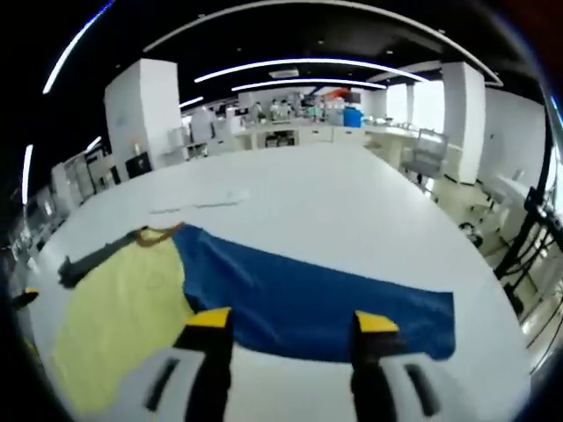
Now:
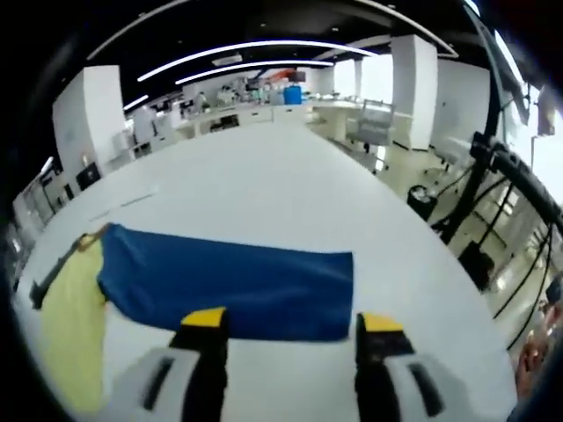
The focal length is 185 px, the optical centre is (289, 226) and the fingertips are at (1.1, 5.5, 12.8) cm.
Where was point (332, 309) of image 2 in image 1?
[437, 341]
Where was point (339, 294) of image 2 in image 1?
[442, 328]
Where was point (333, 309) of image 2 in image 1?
[438, 340]
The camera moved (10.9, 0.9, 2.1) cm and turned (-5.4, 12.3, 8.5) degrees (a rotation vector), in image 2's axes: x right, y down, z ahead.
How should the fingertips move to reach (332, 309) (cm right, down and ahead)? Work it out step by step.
In image 1: (437, 341)
Lens distortion: too large to triangulate
Depth by eye ~ 13.4 cm
Right of the camera ~ 3.4 cm
Down from the camera ~ 6.7 cm
From the fingertips = (right, down, depth) - fingertips = (3.4, 6.7, 13.4) - (1.1, 5.5, 12.8) = (2.3, 1.2, 0.6) cm
If I closed now, would that point be between the fingertips? maybe
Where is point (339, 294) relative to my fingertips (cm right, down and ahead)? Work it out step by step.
In image 1: (442, 328)
Lens distortion: too large to triangulate
Depth by eye ~ 14.5 cm
Right of the camera ~ 4.2 cm
Down from the camera ~ 5.8 cm
From the fingertips = (right, down, depth) - fingertips = (4.2, 5.8, 14.5) - (1.1, 5.5, 12.8) = (3.1, 0.3, 1.7) cm
If I closed now, would that point be between the fingertips? no
